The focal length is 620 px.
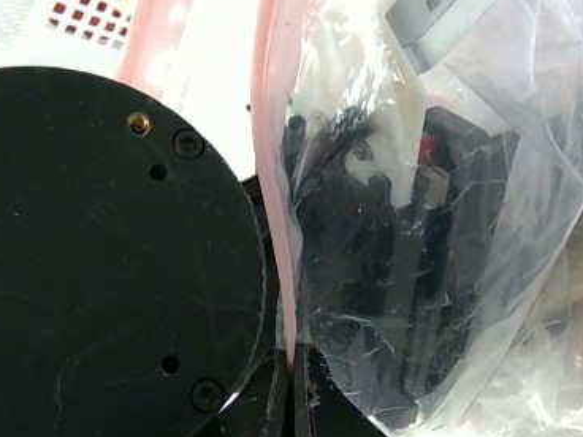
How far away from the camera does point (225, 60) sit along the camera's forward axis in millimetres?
408

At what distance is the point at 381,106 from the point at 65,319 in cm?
10.2

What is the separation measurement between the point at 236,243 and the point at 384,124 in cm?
6.7

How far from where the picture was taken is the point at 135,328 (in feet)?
0.374

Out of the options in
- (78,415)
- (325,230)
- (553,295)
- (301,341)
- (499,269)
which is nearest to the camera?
(78,415)

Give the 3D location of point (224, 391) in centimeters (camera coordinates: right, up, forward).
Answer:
(-1.3, -3.3, 11.5)

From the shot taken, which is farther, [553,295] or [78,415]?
[553,295]

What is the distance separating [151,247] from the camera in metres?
0.120

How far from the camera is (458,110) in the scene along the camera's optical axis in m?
0.188

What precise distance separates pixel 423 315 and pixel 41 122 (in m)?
0.117

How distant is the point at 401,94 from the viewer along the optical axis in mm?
173

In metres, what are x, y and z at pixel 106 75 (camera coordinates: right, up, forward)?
(-0.133, 0.103, 0.460)

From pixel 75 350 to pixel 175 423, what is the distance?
2.2 centimetres

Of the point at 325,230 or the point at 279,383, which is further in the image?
the point at 325,230

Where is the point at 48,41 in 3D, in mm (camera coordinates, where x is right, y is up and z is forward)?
(-147, 106, 388)

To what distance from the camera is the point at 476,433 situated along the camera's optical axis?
26.7 centimetres

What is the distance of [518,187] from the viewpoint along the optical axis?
0.211 m

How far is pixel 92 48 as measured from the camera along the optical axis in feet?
1.404

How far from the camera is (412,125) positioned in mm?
170

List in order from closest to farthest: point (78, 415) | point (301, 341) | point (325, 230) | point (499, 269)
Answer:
point (78, 415) → point (301, 341) → point (325, 230) → point (499, 269)

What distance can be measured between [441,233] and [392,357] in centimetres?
3.9

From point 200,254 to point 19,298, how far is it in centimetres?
3.4

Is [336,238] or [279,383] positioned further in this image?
[336,238]
